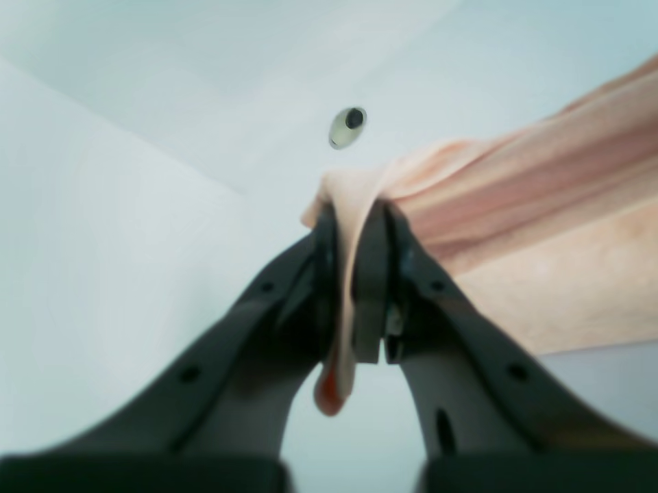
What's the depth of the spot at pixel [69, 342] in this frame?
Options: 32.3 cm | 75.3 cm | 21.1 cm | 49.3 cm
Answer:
49.3 cm
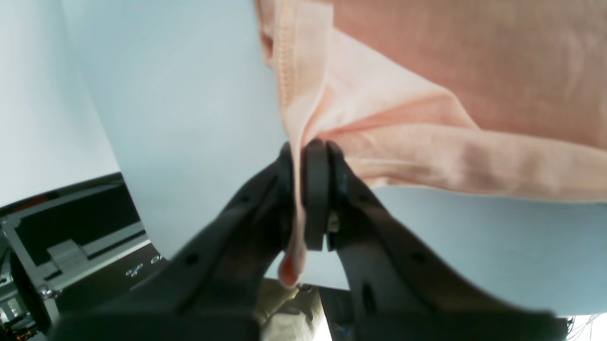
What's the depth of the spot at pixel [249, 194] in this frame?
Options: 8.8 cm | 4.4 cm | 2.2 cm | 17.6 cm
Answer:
8.8 cm
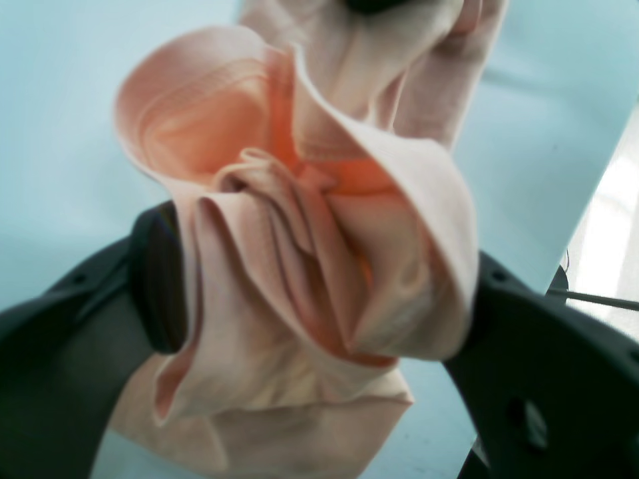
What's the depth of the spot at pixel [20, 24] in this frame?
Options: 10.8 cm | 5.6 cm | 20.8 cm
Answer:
20.8 cm
